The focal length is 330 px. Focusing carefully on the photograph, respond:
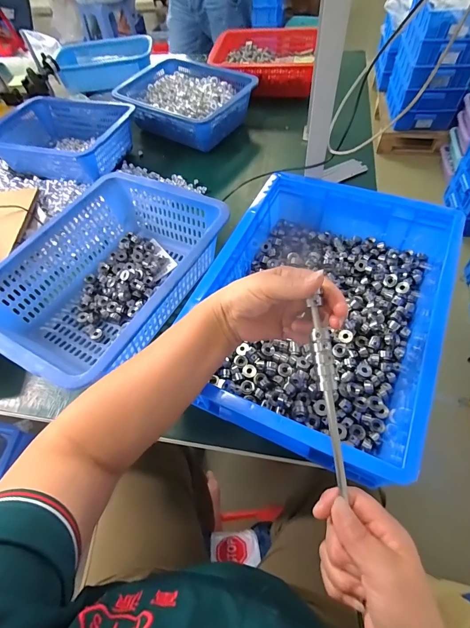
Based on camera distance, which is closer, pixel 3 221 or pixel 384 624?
pixel 384 624

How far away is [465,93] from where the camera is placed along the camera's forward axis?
5.672ft

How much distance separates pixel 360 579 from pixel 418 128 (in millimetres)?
2387

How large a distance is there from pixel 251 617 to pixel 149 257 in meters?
0.54

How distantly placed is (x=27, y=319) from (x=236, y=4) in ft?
5.16

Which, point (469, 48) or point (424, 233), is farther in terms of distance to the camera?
point (469, 48)

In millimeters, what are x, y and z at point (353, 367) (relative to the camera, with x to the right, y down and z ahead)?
(165, 74, 462)

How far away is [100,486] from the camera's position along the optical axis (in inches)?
12.11

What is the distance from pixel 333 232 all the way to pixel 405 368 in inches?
11.06

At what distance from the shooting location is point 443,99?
1.82m

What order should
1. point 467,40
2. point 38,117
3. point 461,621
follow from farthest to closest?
point 467,40 → point 38,117 → point 461,621

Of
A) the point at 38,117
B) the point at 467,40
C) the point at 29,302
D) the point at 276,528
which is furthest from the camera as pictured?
the point at 467,40

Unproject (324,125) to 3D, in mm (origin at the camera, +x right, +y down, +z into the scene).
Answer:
(136, -286, 504)

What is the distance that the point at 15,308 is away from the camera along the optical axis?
0.54 metres

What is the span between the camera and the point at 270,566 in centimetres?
55.4

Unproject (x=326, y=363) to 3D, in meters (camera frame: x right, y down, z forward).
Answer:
(0.085, 0.047, 0.310)

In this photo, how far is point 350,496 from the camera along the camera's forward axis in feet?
0.97

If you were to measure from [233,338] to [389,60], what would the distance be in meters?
2.52

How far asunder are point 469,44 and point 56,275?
216.7 centimetres

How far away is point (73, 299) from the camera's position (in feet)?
1.97

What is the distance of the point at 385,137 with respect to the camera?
202.2cm

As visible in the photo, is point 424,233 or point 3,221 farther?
point 3,221

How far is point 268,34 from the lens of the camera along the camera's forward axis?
0.99 metres
